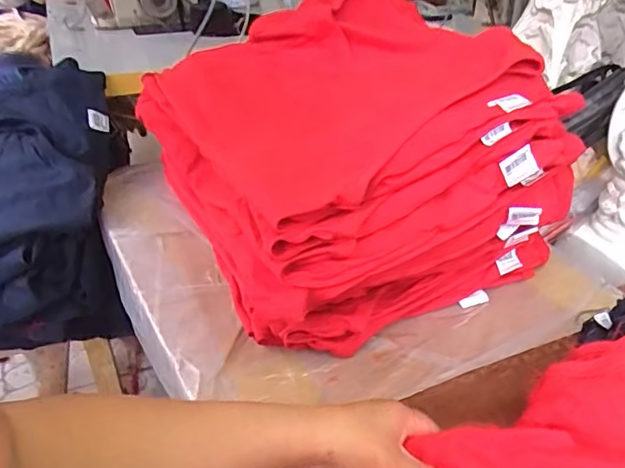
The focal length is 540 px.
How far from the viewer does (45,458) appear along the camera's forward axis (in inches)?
12.46

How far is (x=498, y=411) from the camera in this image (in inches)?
19.12

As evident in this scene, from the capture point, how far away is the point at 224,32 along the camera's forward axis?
1074 mm

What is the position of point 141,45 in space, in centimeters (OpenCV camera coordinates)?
(-34.4, -38.2, 113.8)

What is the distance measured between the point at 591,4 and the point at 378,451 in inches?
25.67

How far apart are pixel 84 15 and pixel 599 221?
1021 millimetres

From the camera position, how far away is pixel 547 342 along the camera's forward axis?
0.548m

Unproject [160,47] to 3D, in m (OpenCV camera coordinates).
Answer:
(-0.305, -0.377, 1.135)

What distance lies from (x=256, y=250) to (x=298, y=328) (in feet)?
0.289

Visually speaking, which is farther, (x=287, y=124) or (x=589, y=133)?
(x=589, y=133)

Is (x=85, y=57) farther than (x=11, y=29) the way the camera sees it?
No

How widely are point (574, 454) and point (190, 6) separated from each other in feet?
3.400

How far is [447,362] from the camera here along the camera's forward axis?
0.532m

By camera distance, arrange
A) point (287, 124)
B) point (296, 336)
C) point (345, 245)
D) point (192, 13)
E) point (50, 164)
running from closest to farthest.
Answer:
point (345, 245) → point (296, 336) → point (287, 124) → point (50, 164) → point (192, 13)

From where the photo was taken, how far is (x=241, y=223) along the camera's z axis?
530 mm

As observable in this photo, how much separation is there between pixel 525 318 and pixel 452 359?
4.29 inches

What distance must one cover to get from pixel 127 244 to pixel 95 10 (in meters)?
0.633

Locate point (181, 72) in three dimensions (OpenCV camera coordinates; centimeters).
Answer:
(-17.0, -21.1, 73.0)

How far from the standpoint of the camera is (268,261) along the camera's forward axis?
46.4cm

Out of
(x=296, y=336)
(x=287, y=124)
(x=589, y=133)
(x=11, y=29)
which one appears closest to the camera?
(x=296, y=336)

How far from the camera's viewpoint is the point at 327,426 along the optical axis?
14.15 inches

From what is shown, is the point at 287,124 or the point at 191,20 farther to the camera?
the point at 191,20

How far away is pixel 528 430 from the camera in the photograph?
41.2cm
